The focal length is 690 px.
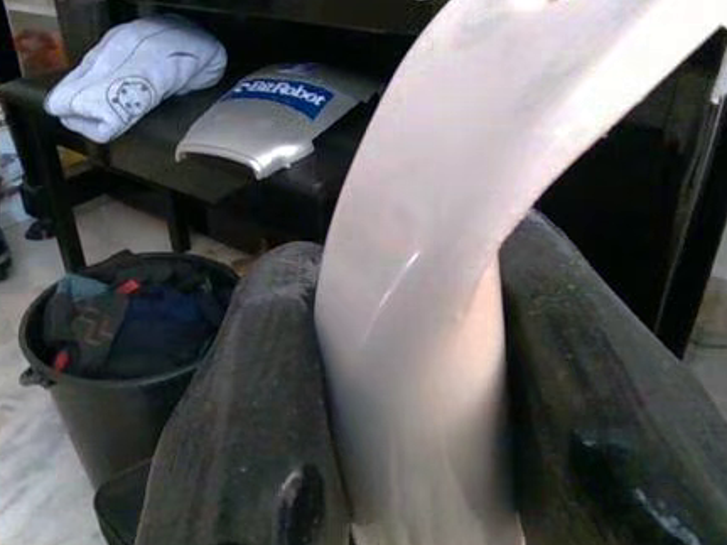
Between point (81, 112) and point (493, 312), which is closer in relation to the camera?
point (493, 312)

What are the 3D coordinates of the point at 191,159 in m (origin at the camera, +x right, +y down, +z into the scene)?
(-0.196, -0.131, 0.774)

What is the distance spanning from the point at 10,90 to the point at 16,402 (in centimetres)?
48.9

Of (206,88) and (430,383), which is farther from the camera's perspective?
(206,88)

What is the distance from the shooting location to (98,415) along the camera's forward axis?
763 millimetres

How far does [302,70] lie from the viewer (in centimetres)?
84.2

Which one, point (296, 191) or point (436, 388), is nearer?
point (436, 388)

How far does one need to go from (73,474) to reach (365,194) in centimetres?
99.8

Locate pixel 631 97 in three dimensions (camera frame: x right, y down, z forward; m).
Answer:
(0.024, -0.016, 0.061)

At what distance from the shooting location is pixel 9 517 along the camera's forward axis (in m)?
0.88

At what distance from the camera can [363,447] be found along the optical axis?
0.223 feet

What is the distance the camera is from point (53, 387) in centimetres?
76.0

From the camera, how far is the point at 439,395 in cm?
6.3

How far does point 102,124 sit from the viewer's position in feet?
2.79

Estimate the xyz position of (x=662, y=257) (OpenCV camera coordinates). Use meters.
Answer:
(0.319, -0.017, 0.743)

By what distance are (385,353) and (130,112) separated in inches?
34.57

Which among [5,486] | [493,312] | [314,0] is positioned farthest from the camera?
[5,486]

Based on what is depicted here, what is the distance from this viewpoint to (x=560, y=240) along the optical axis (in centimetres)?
7.4

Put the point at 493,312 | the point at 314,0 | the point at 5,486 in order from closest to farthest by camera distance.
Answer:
the point at 493,312
the point at 314,0
the point at 5,486

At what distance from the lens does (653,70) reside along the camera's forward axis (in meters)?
0.06

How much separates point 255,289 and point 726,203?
87.4cm
